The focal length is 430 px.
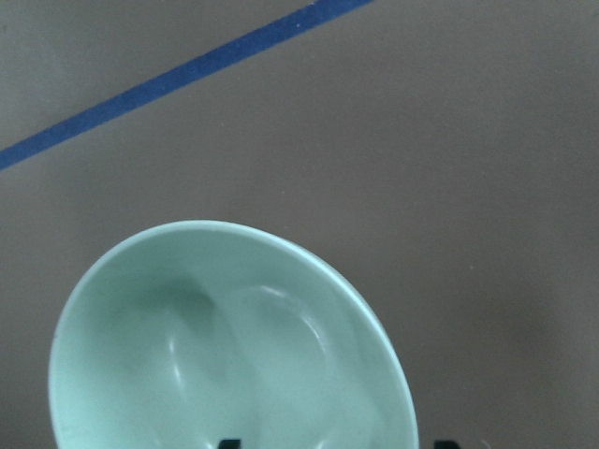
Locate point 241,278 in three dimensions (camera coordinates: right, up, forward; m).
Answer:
(-0.025, -0.023, 0.182)

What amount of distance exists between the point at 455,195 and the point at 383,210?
0.029m

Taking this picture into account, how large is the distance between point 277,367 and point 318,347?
0.065ft

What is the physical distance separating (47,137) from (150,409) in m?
0.149

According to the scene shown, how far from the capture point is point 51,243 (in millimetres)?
232

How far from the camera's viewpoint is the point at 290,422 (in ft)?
0.602

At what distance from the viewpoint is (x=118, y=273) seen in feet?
0.523

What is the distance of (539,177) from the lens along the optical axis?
0.530ft

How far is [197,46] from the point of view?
0.653 feet

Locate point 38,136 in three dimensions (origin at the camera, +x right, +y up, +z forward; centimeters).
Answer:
(-13.9, 4.6, 23.0)

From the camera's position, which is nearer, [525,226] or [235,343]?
[525,226]

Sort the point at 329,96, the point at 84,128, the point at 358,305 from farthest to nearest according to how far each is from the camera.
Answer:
the point at 84,128, the point at 329,96, the point at 358,305

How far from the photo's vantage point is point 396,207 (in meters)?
0.178

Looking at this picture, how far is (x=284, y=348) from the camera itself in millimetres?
183

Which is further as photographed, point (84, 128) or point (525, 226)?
point (84, 128)

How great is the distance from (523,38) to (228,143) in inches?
4.94

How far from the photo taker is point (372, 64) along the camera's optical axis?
0.177 m

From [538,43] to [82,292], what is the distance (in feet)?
0.623

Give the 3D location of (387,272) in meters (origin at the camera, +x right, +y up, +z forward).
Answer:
(0.036, -0.021, 0.180)

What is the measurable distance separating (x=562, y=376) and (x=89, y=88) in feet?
0.813

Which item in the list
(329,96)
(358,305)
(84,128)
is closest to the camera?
(358,305)

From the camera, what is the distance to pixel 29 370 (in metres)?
0.243
